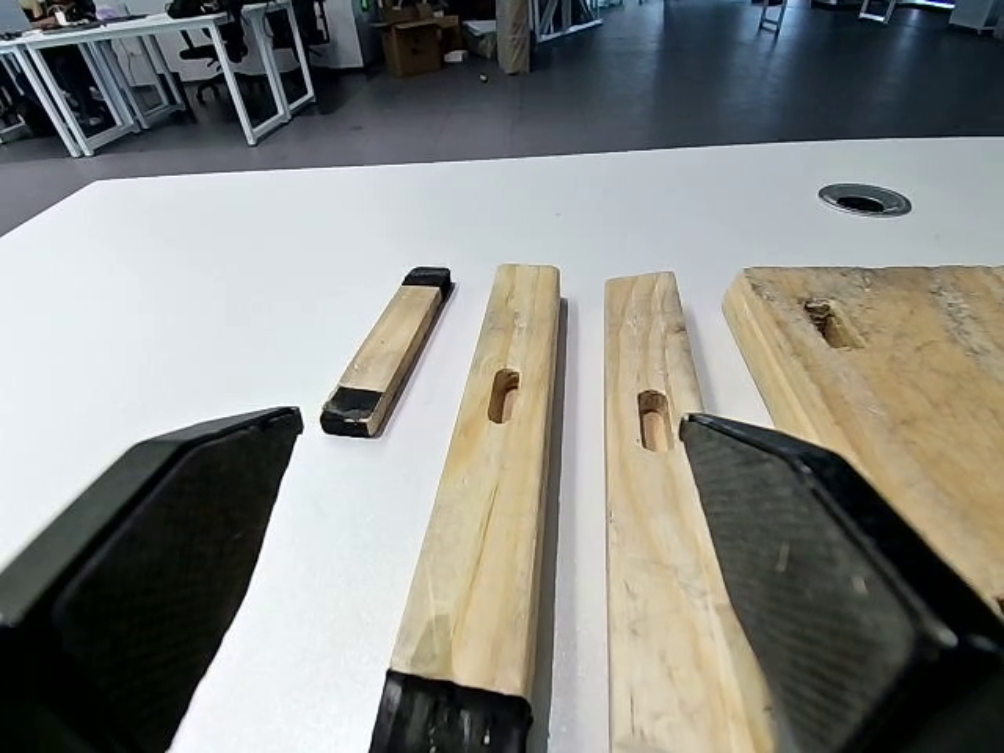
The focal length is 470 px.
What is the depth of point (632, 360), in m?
0.198
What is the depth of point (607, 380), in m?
0.193
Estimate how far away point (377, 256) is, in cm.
32.8
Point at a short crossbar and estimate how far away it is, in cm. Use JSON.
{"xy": [389, 347], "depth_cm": 22.8}
